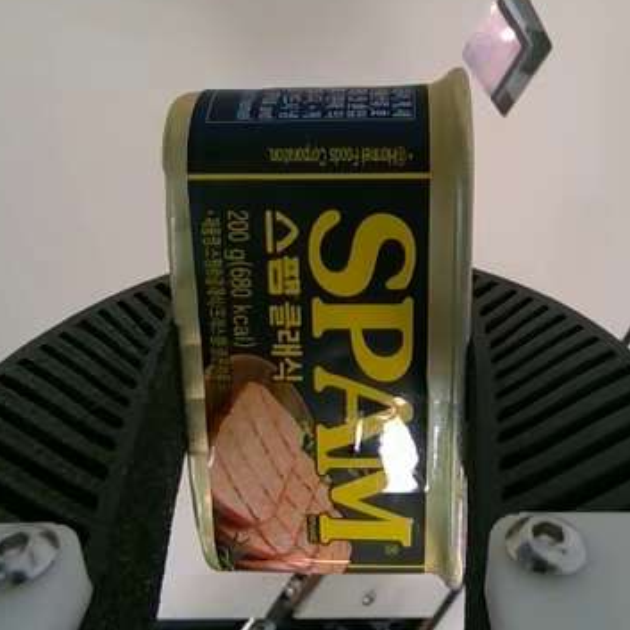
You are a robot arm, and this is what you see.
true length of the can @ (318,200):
8 cm
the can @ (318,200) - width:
5 cm
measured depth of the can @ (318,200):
11 cm
